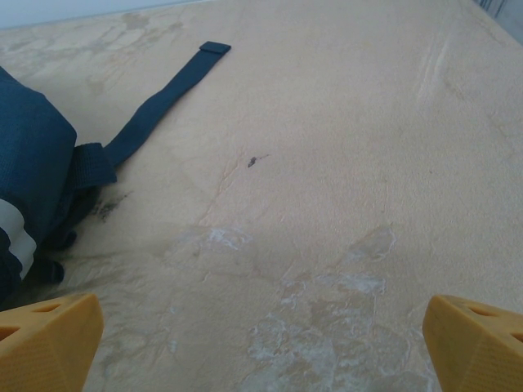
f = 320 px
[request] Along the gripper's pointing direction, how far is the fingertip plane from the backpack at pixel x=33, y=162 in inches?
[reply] 2.7 inches.
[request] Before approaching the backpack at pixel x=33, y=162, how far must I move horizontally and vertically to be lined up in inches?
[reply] Left 4.2 inches and up 0.9 inches.
